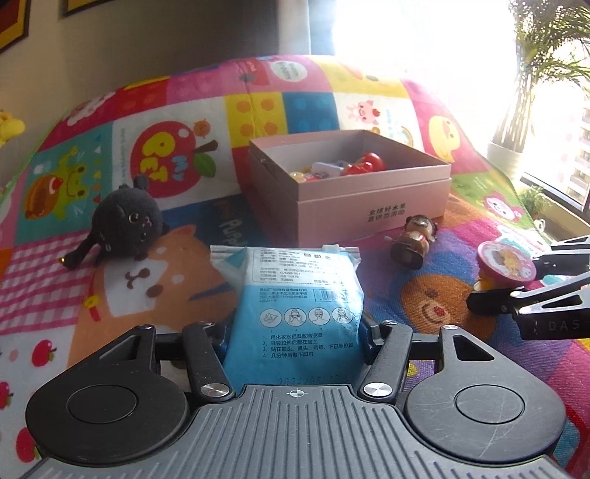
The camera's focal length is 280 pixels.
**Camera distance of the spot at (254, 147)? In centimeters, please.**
~34.7 cm

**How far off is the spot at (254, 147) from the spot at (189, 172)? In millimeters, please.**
~117 mm

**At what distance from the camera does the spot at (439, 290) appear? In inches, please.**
~8.2 in

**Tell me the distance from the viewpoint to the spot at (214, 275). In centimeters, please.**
~23.6 cm

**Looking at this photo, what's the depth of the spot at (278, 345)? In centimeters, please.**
~10.5 cm

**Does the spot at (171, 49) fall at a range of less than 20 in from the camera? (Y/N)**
N

